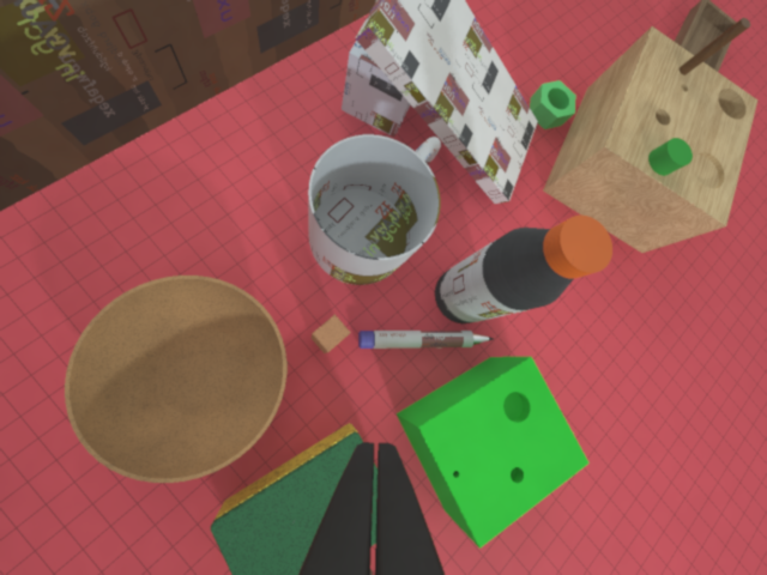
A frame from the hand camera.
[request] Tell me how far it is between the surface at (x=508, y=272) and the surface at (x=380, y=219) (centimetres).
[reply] approximately 13.6 cm
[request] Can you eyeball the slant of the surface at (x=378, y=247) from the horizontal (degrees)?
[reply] approximately 0°
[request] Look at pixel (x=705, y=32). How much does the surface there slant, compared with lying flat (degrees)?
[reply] approximately 0°
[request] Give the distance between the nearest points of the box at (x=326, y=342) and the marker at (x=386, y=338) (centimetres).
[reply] approximately 1.2 cm
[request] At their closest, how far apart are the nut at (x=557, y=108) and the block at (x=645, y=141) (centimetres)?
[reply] approximately 1.0 cm
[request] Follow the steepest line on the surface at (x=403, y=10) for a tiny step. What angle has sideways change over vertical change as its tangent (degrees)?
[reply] approximately 60°
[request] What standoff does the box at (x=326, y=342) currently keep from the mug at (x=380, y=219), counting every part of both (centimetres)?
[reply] approximately 3.5 cm
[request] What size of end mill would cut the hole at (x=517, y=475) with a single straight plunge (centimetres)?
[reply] approximately 1.0 cm
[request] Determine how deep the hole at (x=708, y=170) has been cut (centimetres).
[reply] approximately 0.4 cm
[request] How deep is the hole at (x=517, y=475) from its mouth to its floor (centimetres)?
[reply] approximately 1.0 cm
